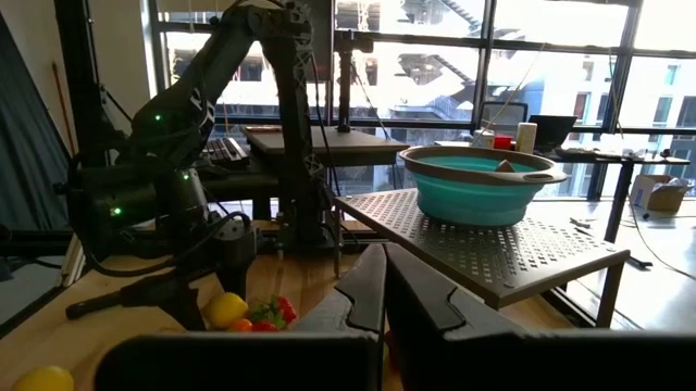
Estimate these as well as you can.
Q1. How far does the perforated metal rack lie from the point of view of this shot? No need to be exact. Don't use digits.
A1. thirteen inches

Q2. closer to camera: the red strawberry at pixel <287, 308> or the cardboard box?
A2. the red strawberry

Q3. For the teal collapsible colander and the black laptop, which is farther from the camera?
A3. the black laptop

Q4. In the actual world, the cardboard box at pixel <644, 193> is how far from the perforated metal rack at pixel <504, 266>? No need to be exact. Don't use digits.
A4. one hundred sixty-five inches

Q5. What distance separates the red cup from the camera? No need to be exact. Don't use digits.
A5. eighty-seven inches

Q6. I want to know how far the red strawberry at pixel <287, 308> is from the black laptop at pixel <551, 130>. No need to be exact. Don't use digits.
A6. one hundred one inches

